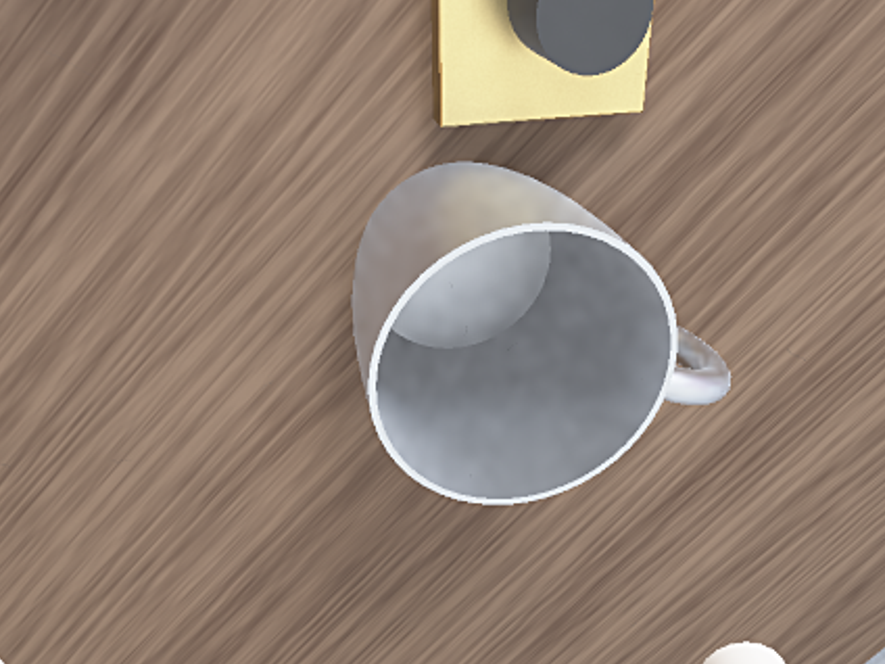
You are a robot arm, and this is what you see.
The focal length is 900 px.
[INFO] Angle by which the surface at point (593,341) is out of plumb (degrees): 5 deg
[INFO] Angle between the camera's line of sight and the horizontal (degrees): 60 deg
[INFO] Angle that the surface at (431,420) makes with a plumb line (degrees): 4 deg
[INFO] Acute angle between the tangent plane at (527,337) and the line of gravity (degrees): 12 deg
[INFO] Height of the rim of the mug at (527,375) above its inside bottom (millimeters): 72 millimetres
